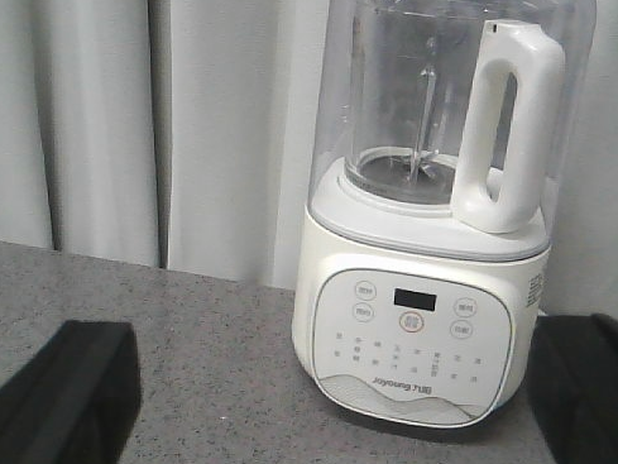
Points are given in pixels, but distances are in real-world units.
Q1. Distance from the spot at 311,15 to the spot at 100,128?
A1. Estimated: 261 millimetres.

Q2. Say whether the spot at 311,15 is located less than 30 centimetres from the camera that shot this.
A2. no

